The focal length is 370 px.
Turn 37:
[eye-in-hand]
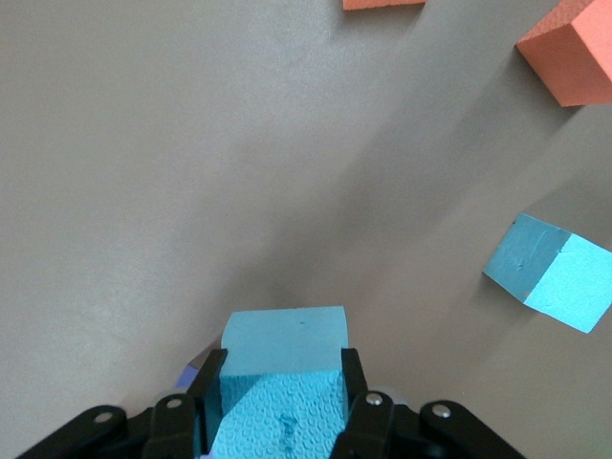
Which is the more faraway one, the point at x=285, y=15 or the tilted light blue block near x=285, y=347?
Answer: The point at x=285, y=15, I'd say.
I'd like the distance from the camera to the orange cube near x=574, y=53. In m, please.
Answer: Approximately 0.225 m.
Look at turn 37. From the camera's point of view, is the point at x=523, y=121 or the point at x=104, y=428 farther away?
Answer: The point at x=523, y=121 is the more distant one.
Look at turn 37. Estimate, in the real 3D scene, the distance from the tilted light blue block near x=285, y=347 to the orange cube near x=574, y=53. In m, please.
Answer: Around 0.245 m, point to point.
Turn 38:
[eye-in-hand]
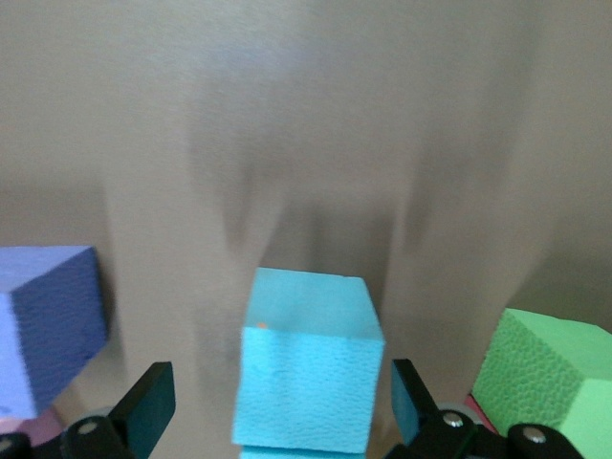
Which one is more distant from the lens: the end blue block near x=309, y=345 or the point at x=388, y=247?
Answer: The point at x=388, y=247 sits farther back.
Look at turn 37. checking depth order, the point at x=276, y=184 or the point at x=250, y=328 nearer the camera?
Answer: The point at x=250, y=328 is closer to the camera.
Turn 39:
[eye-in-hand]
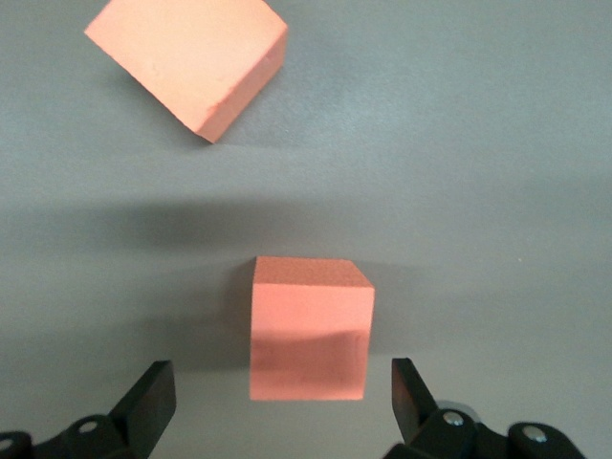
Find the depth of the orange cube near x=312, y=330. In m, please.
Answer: 0.181 m or so.
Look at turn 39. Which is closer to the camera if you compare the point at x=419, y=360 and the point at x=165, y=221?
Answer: The point at x=165, y=221, by the look of it.
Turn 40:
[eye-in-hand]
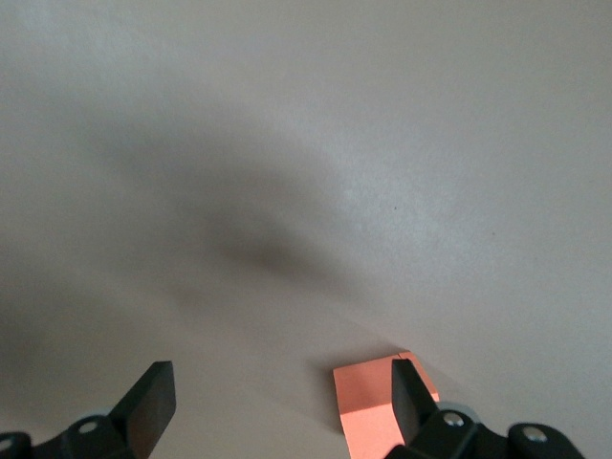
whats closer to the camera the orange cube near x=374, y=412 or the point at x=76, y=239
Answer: The orange cube near x=374, y=412 is in front.
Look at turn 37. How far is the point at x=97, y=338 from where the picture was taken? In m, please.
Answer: About 0.332 m from the camera.
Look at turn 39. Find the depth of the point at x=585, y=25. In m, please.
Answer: Somewhere near 0.228 m.
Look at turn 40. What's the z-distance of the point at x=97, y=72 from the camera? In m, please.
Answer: Estimated at 0.257 m.
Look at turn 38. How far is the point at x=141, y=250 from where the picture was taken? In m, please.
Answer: That's 0.198 m.
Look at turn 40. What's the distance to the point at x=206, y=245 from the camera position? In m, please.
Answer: It's about 0.272 m away.
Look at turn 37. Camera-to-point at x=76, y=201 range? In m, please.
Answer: The camera is 0.295 m from the point at x=76, y=201.
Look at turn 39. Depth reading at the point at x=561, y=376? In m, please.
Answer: Roughly 0.271 m.
